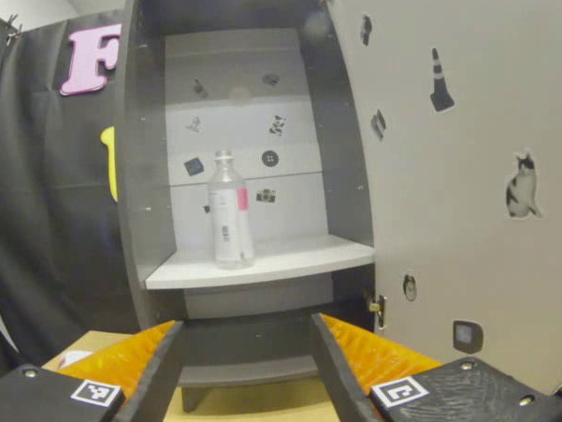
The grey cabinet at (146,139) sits 501 millimeters from the camera.
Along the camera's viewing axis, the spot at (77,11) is 1850 millimeters out.
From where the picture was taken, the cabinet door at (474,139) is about 222 millimeters away.
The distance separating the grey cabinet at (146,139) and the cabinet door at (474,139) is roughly 517 millimeters.
